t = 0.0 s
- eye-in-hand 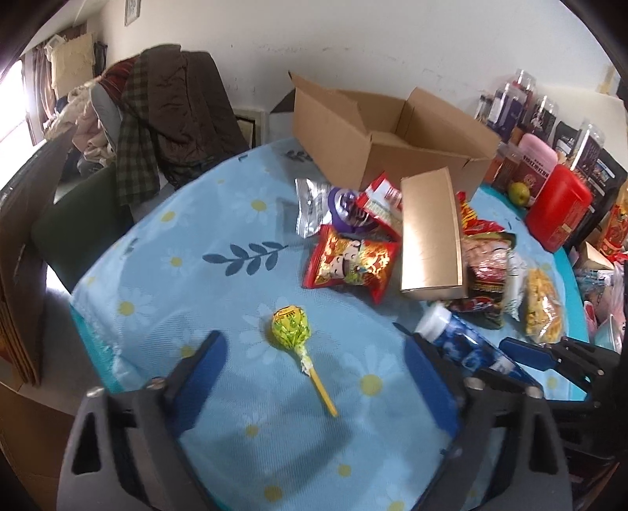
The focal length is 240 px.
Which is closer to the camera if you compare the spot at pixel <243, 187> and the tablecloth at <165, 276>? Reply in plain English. Going with the tablecloth at <165, 276>.
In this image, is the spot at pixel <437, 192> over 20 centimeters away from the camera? Nope.
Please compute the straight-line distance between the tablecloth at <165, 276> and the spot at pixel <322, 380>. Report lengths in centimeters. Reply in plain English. Looks like 13.9 centimeters.
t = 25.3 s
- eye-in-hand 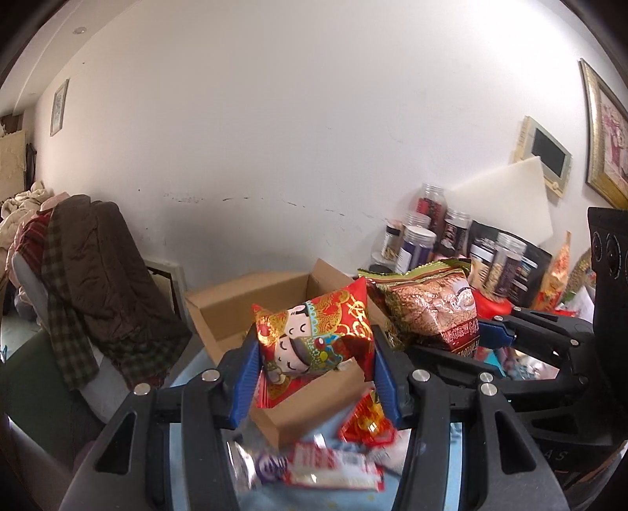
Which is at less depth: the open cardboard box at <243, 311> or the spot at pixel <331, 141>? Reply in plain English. That would be the open cardboard box at <243, 311>.
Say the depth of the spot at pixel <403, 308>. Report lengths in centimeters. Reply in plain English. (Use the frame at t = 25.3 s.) 11.6 centimeters from the camera.
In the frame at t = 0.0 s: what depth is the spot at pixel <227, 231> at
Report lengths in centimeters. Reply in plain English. 20.8 centimeters.
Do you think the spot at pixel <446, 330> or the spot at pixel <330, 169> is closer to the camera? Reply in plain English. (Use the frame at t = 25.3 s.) The spot at pixel <446, 330>, I think.
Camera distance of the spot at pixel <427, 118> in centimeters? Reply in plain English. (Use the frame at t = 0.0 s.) It's roughly 34.9 centimeters from the lens.
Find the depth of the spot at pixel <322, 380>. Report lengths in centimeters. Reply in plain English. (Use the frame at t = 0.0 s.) Somewhere near 14.3 centimeters.
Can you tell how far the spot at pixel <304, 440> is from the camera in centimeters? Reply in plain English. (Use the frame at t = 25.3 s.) About 26.1 centimeters from the camera.
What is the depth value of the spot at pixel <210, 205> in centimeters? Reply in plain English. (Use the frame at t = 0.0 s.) About 21.9 centimeters from the camera.
